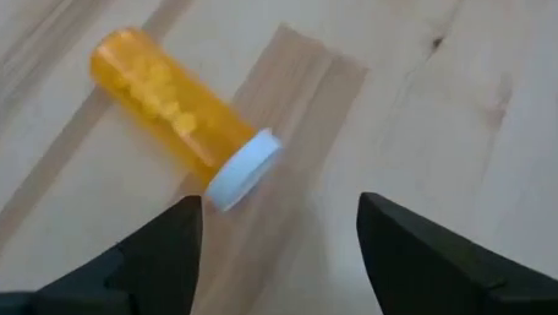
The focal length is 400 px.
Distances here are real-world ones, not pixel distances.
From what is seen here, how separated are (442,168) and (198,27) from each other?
103 mm

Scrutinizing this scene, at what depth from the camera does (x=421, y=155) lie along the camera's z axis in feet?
0.480

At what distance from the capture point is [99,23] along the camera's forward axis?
0.464 ft

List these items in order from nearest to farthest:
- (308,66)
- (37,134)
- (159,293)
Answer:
(159,293) < (37,134) < (308,66)

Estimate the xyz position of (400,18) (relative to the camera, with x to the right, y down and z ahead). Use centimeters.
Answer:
(4.9, -5.6, 16.2)

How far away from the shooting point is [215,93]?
0.141 metres

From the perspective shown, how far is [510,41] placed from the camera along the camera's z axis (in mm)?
167

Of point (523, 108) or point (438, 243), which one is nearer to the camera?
point (438, 243)

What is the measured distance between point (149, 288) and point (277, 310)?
0.069 m

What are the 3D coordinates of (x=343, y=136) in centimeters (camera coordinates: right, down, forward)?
(2.3, -0.8, 14.4)

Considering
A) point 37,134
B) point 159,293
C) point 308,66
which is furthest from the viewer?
point 308,66

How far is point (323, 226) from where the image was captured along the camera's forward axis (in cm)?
13.4

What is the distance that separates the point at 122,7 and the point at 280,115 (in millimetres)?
74

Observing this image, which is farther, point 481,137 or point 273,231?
point 481,137

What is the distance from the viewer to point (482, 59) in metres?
0.162

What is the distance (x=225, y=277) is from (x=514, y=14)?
0.519 feet

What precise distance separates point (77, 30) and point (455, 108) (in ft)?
0.477

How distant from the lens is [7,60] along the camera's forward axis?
0.132m

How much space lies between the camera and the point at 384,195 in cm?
14.0

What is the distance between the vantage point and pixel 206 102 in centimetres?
12.2

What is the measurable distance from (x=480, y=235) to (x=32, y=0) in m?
0.184

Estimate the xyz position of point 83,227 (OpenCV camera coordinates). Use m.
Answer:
(-0.062, 0.022, 0.121)
